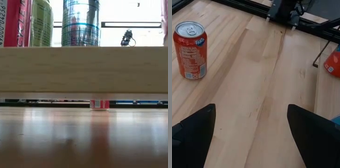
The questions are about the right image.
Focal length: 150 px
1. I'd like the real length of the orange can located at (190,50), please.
0.125 m
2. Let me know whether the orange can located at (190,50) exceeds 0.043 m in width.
Yes
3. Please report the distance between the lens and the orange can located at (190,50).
0.288 m
